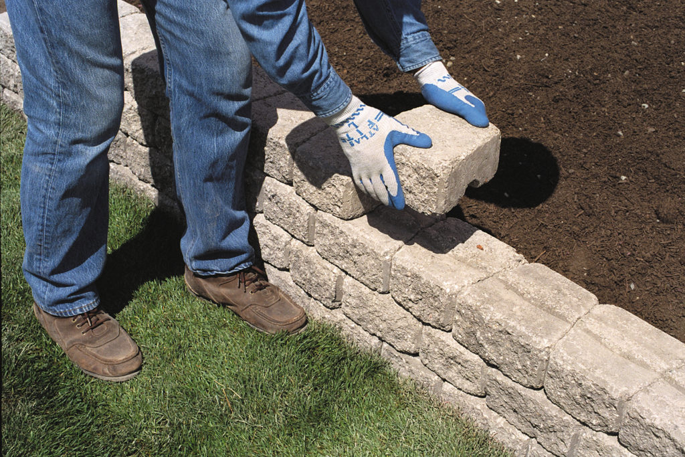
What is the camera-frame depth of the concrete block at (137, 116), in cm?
326.8
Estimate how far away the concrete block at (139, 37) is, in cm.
334.6
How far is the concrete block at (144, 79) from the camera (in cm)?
307.2
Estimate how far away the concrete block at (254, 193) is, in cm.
294.1
